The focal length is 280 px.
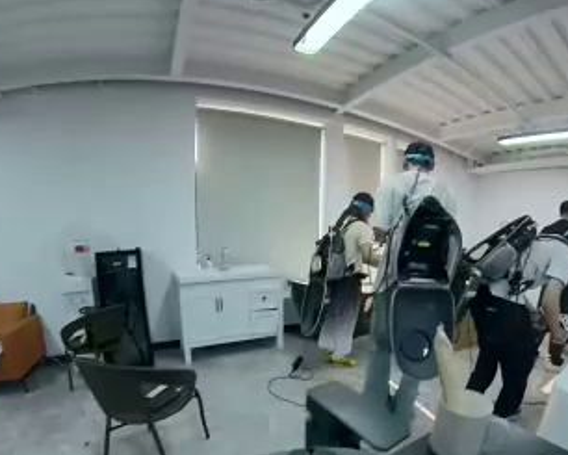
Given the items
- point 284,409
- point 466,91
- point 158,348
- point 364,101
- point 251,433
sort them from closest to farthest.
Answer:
point 251,433 → point 284,409 → point 158,348 → point 466,91 → point 364,101

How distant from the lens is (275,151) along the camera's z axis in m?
3.37

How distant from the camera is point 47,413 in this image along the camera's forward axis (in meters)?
1.32

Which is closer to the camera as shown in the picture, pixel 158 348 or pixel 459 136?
pixel 158 348

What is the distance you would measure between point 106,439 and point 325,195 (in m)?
3.27

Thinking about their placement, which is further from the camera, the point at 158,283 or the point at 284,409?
the point at 158,283

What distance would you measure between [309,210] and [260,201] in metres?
0.64

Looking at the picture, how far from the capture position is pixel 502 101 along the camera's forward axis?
2.66m

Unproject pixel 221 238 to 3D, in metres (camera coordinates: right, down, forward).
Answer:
(-0.664, 0.105, 3.033)

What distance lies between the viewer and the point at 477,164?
4.65 m

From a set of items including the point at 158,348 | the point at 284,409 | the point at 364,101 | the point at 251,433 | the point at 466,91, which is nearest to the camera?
the point at 251,433

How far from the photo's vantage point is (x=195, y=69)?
2704 mm

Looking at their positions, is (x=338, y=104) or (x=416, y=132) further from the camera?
(x=416, y=132)

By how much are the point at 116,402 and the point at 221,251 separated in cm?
204.7

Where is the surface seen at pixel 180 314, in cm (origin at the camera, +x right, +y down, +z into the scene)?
(-90.0, 71.1, 226.7)

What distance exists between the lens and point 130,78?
251.4cm

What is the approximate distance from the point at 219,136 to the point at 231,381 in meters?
2.46

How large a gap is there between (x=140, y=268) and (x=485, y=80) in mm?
3862

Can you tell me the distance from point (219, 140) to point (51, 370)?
281.6cm

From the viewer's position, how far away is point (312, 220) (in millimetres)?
3558

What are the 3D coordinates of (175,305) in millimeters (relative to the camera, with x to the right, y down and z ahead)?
(-1114, 743, 2687)

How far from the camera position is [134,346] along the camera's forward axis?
215.5 cm

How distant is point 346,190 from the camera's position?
371.6cm
